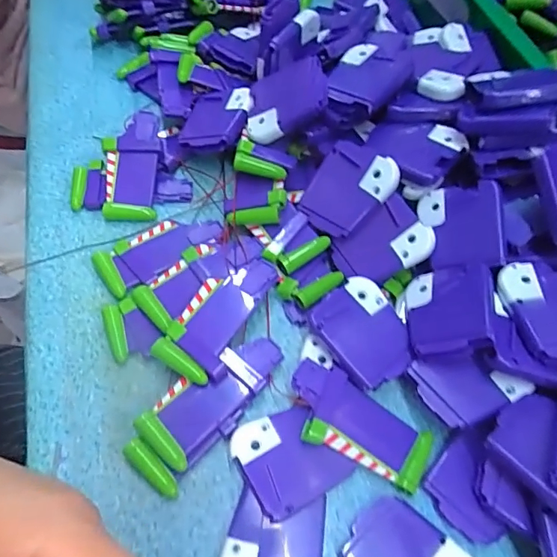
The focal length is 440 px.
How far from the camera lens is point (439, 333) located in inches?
9.92

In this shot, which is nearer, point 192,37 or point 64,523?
point 64,523

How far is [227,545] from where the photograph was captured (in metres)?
0.231

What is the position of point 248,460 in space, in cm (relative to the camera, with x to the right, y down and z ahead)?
(-1.6, 9.9, 24.1)

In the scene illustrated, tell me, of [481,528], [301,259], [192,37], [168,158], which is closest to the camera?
[481,528]

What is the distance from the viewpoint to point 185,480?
9.87 inches

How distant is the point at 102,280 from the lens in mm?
307

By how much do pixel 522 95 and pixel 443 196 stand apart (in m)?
0.075

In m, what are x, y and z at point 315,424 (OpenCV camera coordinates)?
(0.021, 0.082, 0.249)

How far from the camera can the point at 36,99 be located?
0.395 metres

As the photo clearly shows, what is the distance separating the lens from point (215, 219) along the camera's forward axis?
0.333m

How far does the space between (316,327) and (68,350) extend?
0.160 m

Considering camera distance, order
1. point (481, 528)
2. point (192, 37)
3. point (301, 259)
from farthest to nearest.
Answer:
1. point (192, 37)
2. point (301, 259)
3. point (481, 528)

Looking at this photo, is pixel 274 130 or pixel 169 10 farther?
pixel 169 10

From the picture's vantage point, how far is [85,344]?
28.8 cm

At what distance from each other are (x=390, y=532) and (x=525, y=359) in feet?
0.381

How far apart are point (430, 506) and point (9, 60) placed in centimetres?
78.0

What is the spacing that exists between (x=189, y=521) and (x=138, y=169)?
24.7 centimetres

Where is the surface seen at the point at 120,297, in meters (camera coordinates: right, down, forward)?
(-0.106, 0.013, 0.298)

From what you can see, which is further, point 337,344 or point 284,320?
point 284,320

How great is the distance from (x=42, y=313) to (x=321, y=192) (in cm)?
20.5

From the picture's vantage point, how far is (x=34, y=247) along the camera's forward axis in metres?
0.322

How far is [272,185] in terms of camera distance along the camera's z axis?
0.319 m
